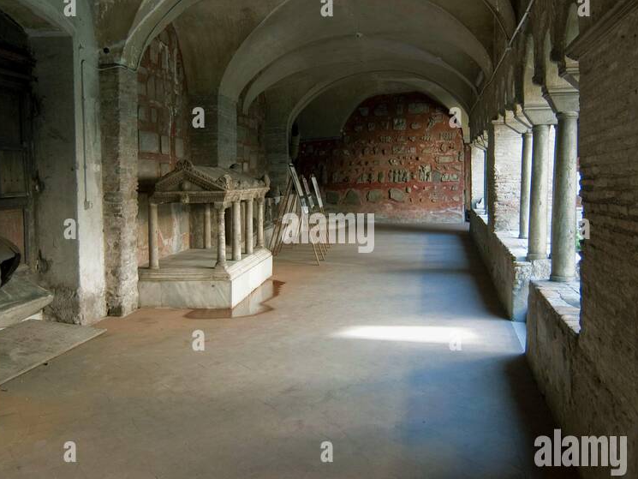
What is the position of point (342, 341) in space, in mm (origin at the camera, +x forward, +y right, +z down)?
(7769, 273, 1203)

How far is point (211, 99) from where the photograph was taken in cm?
1281

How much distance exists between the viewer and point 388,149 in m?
26.5

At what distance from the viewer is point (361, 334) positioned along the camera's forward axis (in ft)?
26.6

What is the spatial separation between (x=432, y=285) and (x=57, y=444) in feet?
25.9

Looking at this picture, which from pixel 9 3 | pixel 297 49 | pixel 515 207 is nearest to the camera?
pixel 9 3

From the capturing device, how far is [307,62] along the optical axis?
16968 mm

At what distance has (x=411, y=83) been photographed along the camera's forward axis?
78.9 ft

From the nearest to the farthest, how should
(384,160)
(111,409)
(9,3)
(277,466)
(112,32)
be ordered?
(277,466) < (111,409) < (9,3) < (112,32) < (384,160)

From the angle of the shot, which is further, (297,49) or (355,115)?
(355,115)

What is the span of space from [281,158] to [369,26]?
6.29 m

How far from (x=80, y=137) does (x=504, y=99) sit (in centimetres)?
635

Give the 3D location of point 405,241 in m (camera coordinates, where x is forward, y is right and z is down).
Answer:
(18.86, 2.46, 0.06)

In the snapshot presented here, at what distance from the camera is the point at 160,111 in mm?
11322

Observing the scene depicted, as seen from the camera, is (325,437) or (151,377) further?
(151,377)

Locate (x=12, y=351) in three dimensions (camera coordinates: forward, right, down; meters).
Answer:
(7.11, -3.28, 1.21)

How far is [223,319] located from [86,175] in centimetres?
263

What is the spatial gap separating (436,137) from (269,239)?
1139 centimetres

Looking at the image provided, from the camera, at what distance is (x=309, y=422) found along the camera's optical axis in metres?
5.22

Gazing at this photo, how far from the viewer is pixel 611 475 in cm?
344

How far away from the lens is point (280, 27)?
13.4m

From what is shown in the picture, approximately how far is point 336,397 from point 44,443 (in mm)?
2381
